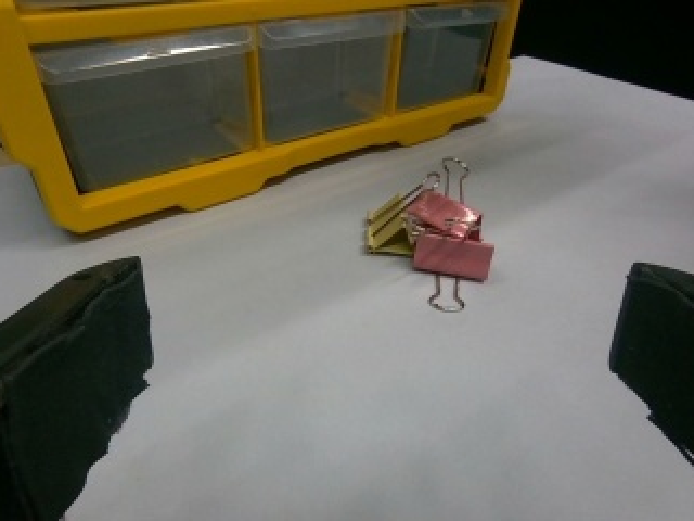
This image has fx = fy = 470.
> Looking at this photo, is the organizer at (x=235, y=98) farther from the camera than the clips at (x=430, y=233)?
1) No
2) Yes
2)
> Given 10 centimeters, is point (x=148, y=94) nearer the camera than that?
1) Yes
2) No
2)
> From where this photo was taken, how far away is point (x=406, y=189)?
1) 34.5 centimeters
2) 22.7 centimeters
1)
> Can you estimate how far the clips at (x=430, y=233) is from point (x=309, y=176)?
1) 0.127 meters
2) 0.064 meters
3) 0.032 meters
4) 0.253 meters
1)
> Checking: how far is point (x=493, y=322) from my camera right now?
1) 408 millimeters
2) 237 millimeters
2)
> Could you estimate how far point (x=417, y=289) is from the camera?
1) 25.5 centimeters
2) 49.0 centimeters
1)
